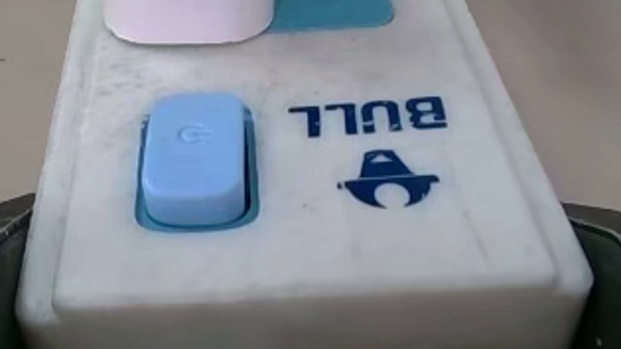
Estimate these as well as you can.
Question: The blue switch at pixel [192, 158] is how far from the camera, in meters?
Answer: 0.080m.

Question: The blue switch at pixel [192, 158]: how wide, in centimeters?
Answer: Approximately 1.1cm.

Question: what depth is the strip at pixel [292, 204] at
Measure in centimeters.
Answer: Looks like 7.9cm.

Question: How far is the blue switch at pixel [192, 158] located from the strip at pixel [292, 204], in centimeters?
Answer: Just about 1.1cm.

